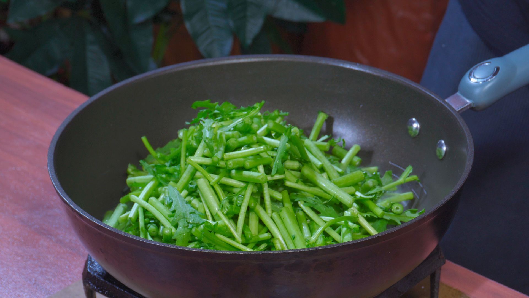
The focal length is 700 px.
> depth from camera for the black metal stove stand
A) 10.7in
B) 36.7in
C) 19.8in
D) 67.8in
C
